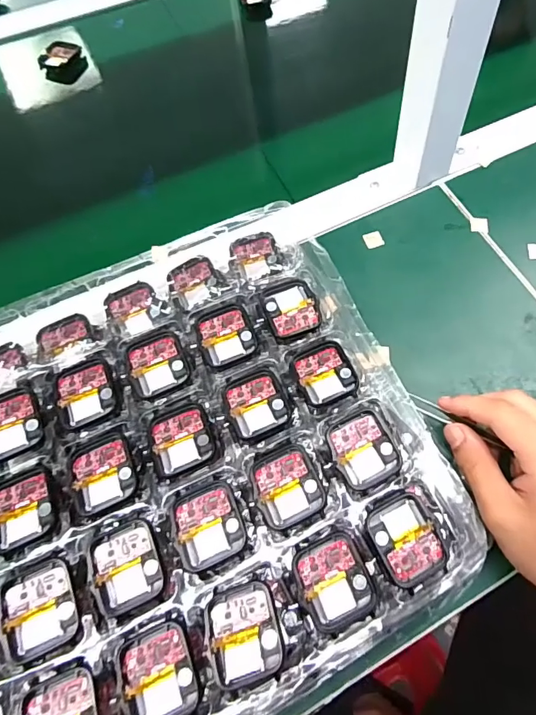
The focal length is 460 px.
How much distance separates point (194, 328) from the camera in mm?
332

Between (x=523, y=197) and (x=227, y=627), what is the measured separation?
41.7 centimetres

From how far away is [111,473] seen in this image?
0.979 ft

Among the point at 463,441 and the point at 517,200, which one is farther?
the point at 517,200

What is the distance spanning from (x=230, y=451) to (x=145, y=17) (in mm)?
584

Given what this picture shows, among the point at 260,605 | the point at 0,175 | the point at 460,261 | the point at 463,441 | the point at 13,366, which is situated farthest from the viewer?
the point at 0,175

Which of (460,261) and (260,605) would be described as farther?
(460,261)

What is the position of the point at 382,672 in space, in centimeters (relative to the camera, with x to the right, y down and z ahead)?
(19.4, 51.4, 76.4)

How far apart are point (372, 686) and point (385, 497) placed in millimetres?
640

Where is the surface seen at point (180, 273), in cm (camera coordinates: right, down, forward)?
(-6.4, -6.6, 36.1)

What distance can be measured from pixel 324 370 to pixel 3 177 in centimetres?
111.7

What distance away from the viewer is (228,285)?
350mm

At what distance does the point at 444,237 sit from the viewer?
0.388m

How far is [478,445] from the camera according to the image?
276 mm

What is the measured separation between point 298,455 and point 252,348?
82mm

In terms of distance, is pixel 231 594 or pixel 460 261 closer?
pixel 231 594

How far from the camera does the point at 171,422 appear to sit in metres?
0.308

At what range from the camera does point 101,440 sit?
308 mm

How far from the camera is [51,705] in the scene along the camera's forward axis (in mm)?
256

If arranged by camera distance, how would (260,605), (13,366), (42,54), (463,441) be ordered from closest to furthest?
(260,605) < (463,441) < (13,366) < (42,54)

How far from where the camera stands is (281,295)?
332 mm

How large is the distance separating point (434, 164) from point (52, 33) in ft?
1.566

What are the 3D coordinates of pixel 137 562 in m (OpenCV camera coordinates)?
(-0.069, 0.113, 0.275)
